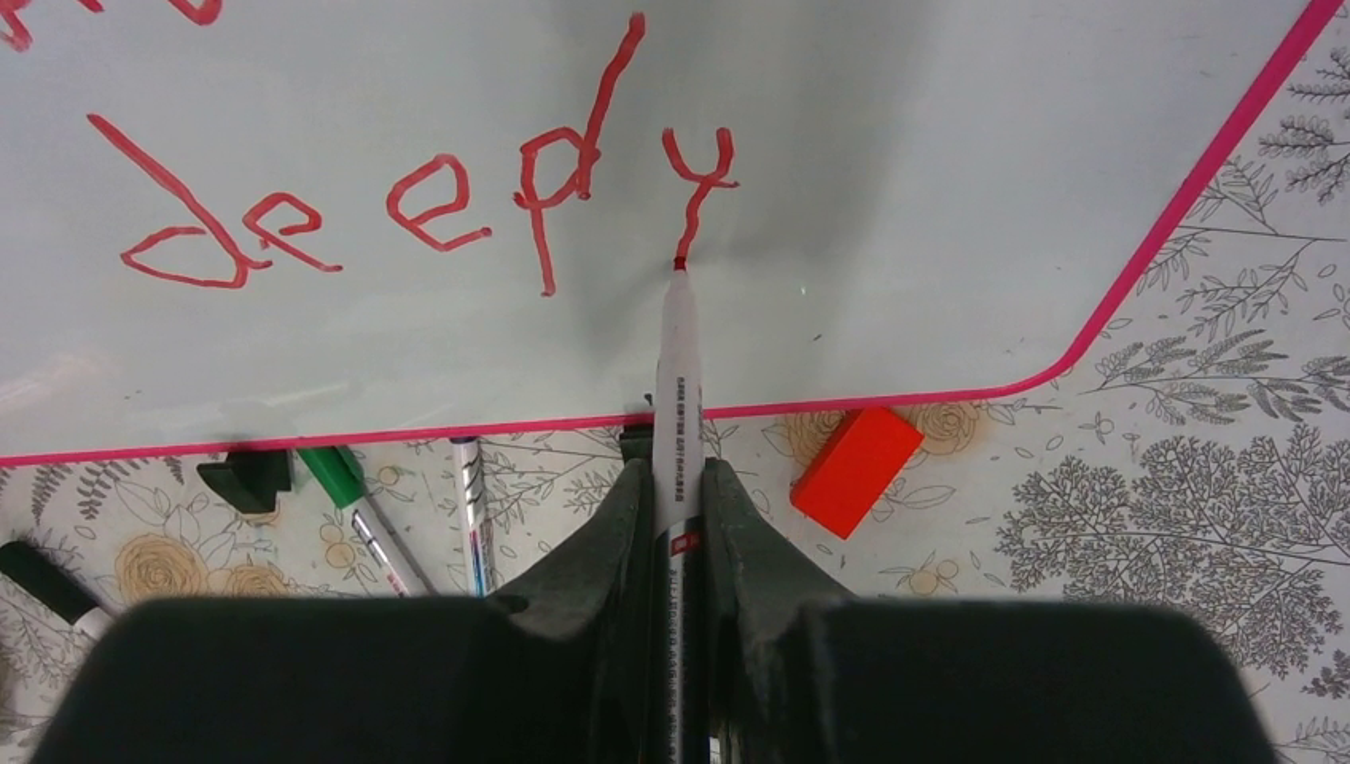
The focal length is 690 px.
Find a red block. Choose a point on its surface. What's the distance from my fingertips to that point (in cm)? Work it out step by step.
Where the fingertips would meet: at (677, 475), depth ≈ 14.9 cm
Red block: at (874, 441), depth ≈ 25.5 cm
Forward = object depth − fingertip depth = 25.5 − 14.9 = 10.6 cm
Right of the fingertips ≈ 7.2 cm
Down from the fingertips ≈ 0.1 cm
Straight-line distance = √(forward² + right² + down²) = √(10.6² + 7.2² + 0.1²) = 12.8 cm
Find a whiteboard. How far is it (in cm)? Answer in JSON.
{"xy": [316, 136], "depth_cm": 14.3}
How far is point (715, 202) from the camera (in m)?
0.162
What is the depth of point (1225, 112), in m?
0.146
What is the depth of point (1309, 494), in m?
0.266
